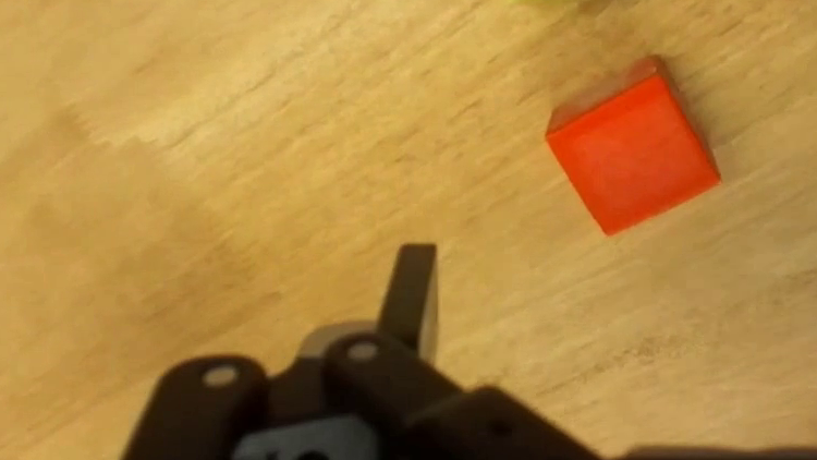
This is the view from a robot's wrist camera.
Question: I'm curious how wide the orange-red block is.
[A] 2.3 cm
[B] 3.7 cm
Answer: [B] 3.7 cm

Question: The orange-red block is how far from the camera?
[A] 11.6 cm
[B] 22.1 cm
[C] 41.9 cm
[D] 79.4 cm
Answer: [B] 22.1 cm

